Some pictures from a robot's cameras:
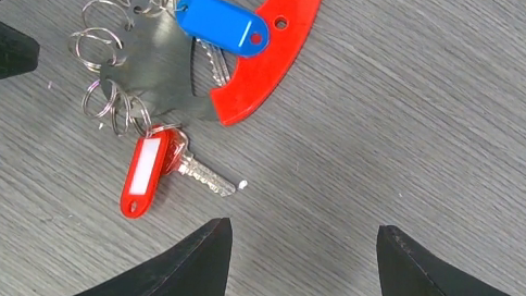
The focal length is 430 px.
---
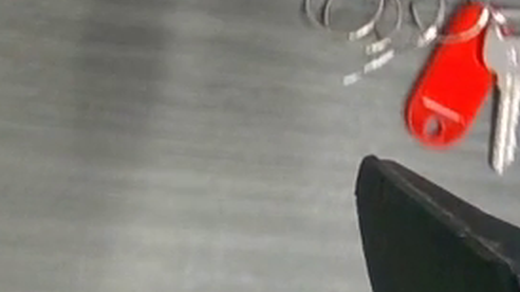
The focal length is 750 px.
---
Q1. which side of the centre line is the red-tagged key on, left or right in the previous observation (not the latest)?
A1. left

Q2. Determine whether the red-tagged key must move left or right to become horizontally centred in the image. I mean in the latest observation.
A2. left

